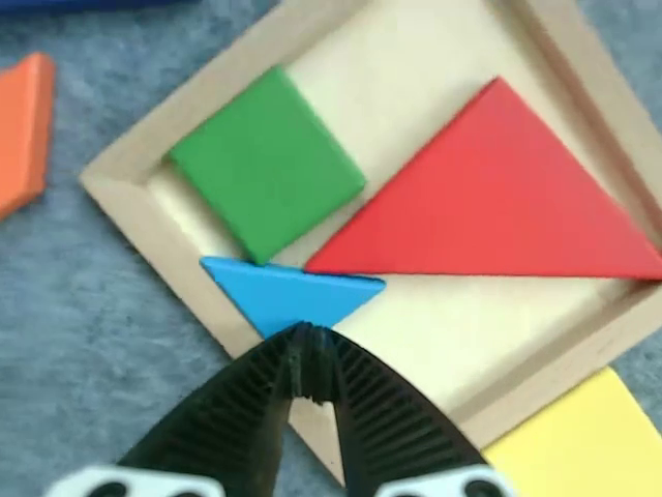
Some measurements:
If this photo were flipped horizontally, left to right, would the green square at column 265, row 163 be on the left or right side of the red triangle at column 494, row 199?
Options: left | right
right
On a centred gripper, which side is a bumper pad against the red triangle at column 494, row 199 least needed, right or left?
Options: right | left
left
